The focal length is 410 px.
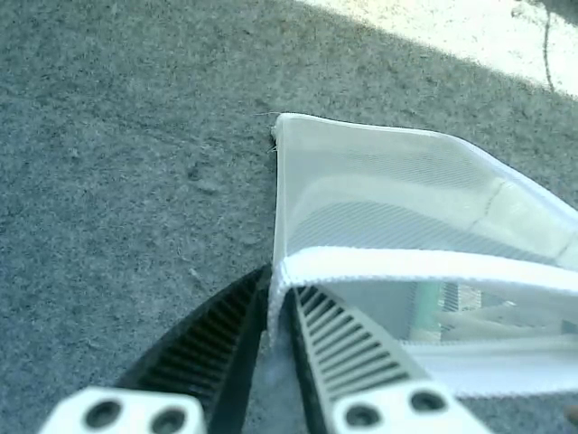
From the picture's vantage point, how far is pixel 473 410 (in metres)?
0.276

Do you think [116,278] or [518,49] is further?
[518,49]

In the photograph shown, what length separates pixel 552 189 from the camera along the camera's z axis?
0.295m

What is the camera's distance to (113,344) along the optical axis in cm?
27.0

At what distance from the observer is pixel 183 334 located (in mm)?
99

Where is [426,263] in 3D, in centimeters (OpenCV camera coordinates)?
(4.2, 1.4, 12.6)

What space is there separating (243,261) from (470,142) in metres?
0.184

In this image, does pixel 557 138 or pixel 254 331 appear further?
pixel 557 138

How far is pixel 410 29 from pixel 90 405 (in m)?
0.316

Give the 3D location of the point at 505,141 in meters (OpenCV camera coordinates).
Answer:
(0.157, -0.055, 0.298)

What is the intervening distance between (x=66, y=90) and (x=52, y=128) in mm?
29

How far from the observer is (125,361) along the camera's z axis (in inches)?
10.60

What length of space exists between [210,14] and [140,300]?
21.0cm

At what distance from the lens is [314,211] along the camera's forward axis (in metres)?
0.270

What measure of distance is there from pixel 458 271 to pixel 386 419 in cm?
6.8

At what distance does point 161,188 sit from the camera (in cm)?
28.3

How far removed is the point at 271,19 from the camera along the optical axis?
30.1 cm

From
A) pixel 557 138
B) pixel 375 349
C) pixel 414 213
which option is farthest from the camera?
pixel 557 138

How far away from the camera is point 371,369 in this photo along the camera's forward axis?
8.6 cm

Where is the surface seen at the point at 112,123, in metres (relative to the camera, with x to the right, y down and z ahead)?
(-0.124, -0.065, 0.287)

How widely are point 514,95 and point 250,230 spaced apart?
0.218 meters

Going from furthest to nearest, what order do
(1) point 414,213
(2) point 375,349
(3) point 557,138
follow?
(3) point 557,138
(1) point 414,213
(2) point 375,349

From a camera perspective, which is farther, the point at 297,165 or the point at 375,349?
the point at 297,165
